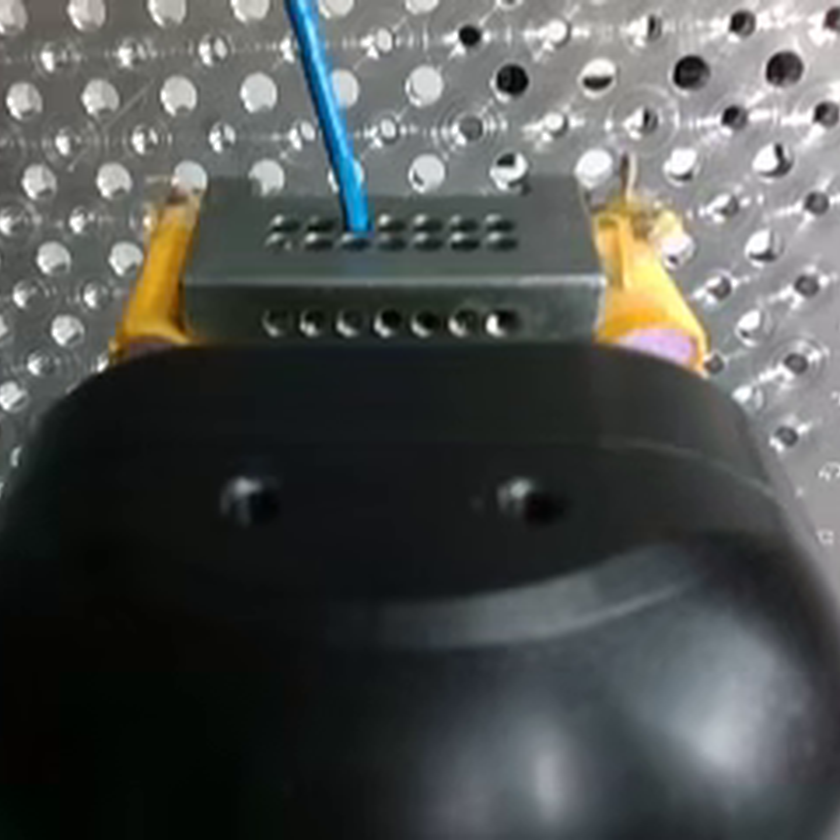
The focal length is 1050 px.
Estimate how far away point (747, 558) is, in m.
0.075
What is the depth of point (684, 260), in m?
0.259
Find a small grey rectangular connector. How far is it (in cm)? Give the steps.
Location: (474, 267)
Edges: (190, 260), (596, 260)
Size in the image = 596 - 190 = 406 px
Real size ≈ 4.7 cm
Depth = focal length · real size / size in the image = 1050 · 4.7 / 406 = 12.2 cm
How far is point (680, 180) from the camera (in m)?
0.251
